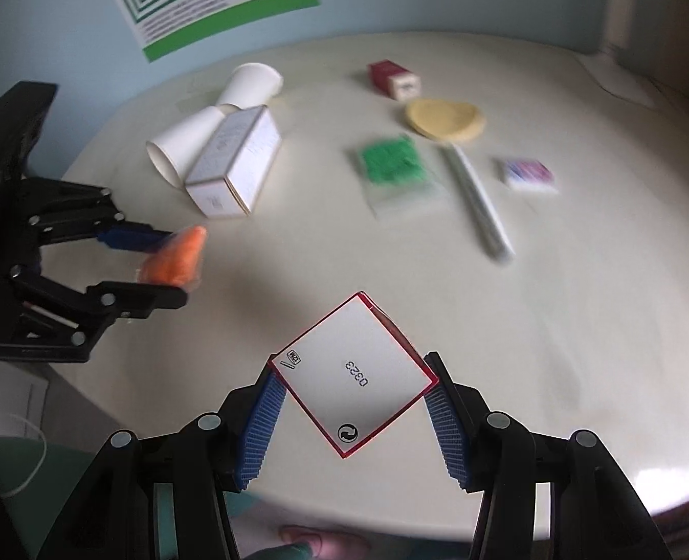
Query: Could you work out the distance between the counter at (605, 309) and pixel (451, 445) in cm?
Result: 18.3
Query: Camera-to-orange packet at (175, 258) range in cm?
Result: 16.3
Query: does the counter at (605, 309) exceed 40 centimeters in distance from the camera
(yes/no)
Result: no
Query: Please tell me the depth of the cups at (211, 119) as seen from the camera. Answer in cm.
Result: 30.8
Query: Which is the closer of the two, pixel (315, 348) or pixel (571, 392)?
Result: pixel (315, 348)
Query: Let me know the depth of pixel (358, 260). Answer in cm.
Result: 23.0
